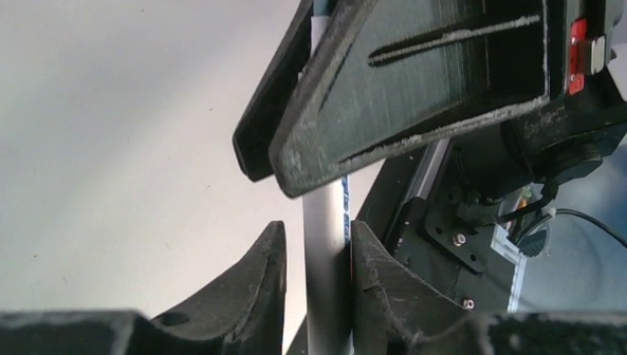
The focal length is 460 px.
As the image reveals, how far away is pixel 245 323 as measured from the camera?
2.86 inches

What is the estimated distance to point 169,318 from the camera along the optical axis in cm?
7.3

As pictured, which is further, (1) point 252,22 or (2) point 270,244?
(1) point 252,22

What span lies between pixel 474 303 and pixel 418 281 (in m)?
0.310

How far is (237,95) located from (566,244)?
370 mm

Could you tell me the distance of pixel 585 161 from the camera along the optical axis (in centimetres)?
32.3

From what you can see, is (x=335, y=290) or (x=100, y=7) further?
(x=100, y=7)

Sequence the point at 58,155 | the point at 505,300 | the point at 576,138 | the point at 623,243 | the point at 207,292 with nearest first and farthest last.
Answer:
the point at 207,292 < the point at 58,155 < the point at 576,138 < the point at 505,300 < the point at 623,243

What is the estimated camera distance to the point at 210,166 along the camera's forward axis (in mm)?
321

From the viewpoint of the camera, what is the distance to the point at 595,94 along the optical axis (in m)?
0.318

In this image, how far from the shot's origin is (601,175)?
22.25 inches

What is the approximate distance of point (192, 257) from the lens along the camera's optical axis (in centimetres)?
28.9

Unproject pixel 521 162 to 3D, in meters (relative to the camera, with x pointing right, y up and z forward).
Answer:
(0.166, 0.012, 0.357)

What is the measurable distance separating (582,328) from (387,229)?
1.138 feet

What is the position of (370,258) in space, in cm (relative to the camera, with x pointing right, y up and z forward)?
(1.4, -1.9, 10.8)

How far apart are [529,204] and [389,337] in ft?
1.304

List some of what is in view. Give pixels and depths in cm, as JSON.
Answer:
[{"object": "pen", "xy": [329, 324], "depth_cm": 12.3}]

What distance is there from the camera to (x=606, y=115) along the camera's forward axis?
31.0 cm
